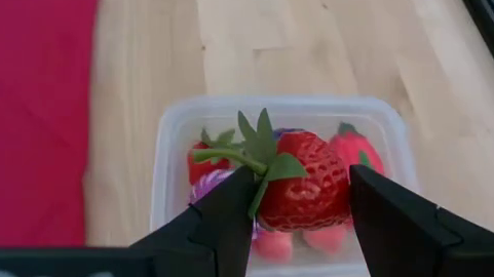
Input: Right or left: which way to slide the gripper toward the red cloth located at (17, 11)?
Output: left
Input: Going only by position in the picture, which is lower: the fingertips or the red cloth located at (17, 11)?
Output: the fingertips
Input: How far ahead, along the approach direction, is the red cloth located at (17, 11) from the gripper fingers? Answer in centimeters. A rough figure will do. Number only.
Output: 22
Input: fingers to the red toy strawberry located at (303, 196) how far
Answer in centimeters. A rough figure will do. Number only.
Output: 2
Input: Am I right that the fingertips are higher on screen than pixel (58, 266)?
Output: yes
